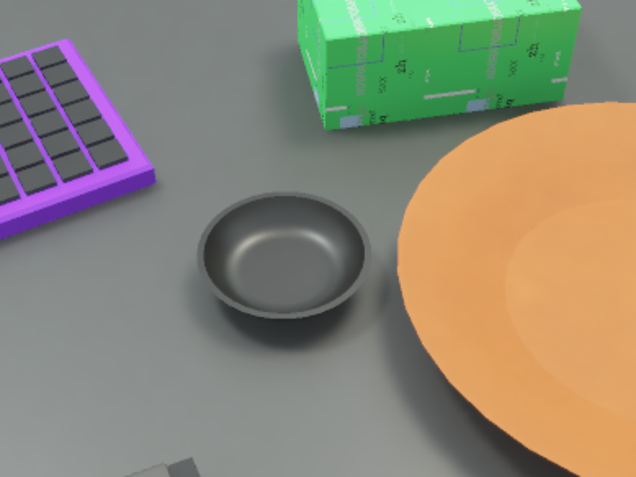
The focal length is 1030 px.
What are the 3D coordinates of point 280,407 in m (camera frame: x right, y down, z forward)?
(-0.016, 0.069, 0.424)

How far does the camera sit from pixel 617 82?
0.573 metres

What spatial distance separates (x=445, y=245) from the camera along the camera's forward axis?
1.528 feet

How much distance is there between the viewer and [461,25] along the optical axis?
1.682 feet

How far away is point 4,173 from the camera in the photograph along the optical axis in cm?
49.8

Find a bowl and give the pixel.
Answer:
[283, 255]

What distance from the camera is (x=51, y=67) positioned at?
558 mm

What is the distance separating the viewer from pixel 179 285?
0.469 meters

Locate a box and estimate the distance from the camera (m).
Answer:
(434, 26), 0.510 m

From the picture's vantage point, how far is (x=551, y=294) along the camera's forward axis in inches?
18.19

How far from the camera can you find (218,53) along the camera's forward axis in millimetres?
595
